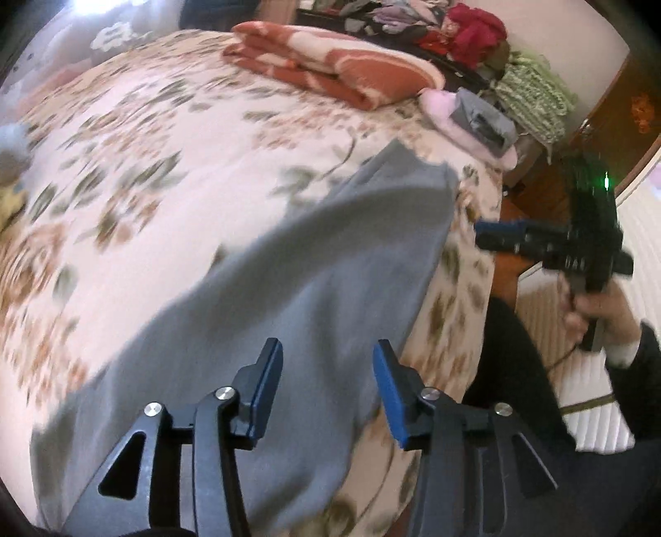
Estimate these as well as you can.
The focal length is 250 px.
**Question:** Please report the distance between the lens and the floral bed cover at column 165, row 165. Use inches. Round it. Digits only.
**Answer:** 10

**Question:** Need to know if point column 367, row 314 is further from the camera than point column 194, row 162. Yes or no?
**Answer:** no

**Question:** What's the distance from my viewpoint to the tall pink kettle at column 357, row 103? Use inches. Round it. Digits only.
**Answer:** not in this picture

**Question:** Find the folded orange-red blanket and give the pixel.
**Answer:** column 339, row 70

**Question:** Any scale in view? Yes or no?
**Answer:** no

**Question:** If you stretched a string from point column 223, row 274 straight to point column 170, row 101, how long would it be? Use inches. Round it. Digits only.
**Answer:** 17

